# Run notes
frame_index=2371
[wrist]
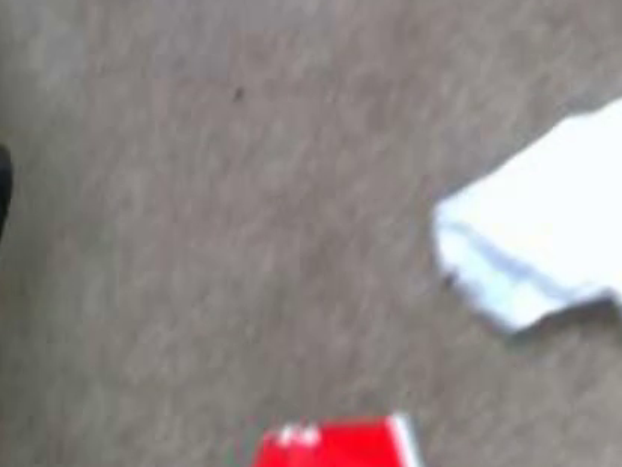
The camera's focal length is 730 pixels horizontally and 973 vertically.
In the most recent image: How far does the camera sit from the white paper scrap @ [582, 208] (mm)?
288 millimetres

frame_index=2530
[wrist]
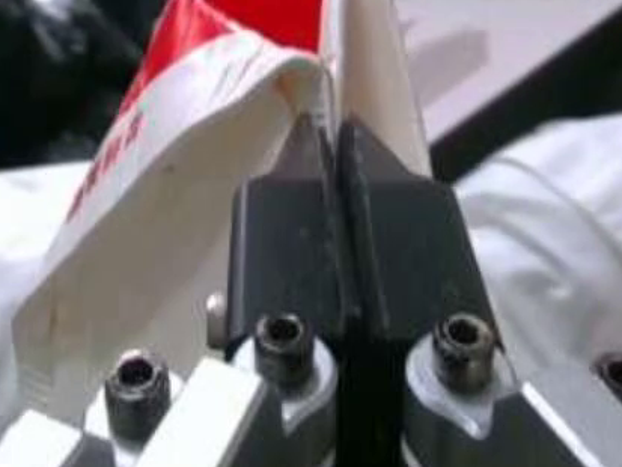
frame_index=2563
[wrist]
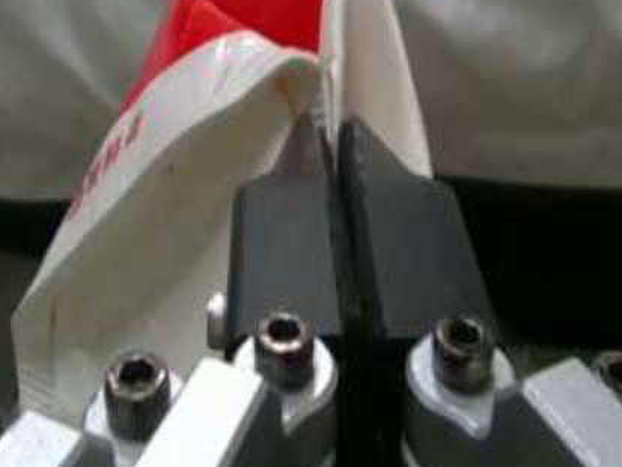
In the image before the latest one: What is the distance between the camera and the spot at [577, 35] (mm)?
585 millimetres

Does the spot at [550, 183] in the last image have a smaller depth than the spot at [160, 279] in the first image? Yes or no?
No

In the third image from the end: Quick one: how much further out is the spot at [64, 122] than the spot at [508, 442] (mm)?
67 millimetres

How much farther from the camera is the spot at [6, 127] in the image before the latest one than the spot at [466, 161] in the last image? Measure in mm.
502 millimetres

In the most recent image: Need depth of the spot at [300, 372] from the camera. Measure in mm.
93 millimetres

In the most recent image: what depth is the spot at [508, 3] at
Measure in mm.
414 millimetres

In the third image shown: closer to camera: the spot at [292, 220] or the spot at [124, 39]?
The spot at [292, 220]

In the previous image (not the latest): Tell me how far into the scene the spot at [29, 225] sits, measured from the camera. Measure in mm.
545 millimetres

